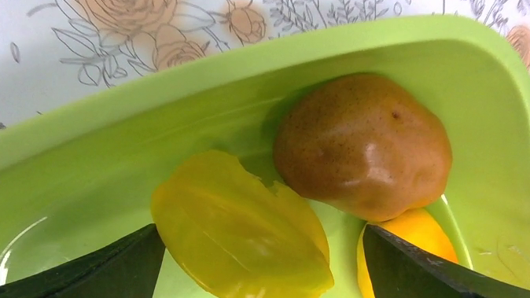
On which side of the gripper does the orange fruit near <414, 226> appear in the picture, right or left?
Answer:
Right
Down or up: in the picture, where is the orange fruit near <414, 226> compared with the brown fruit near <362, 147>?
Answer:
Down
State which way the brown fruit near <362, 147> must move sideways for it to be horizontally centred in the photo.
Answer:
Left
